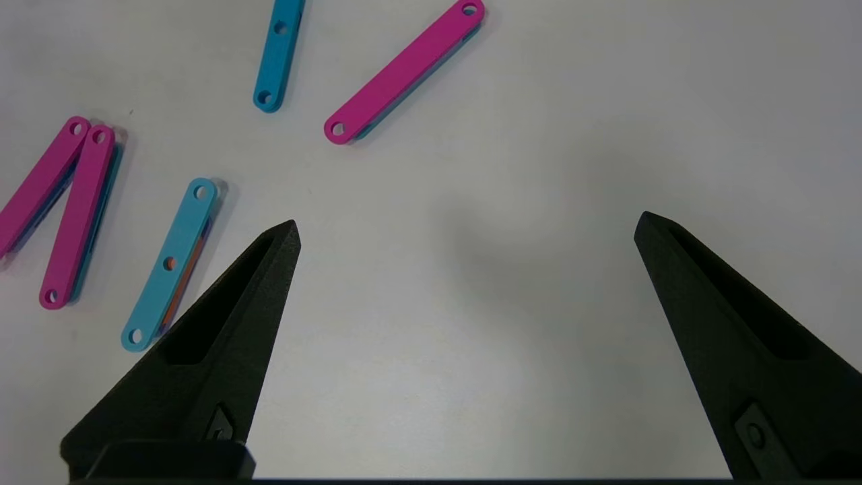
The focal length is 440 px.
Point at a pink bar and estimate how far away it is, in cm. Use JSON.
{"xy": [91, 172], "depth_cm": 29.6}
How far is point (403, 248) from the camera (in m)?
0.27
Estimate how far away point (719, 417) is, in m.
0.09
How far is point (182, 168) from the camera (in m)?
0.30
